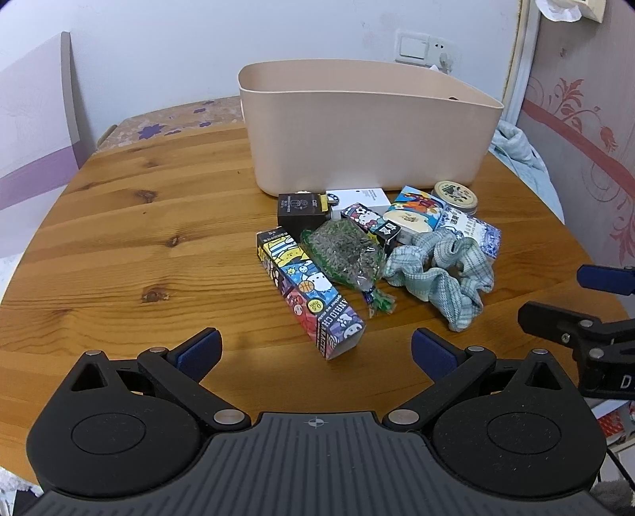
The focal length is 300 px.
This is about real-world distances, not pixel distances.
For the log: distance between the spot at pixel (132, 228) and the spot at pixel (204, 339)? 224 mm
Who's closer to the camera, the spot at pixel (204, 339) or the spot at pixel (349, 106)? The spot at pixel (204, 339)
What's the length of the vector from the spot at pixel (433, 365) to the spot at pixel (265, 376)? 109 mm
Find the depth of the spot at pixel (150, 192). 322 mm
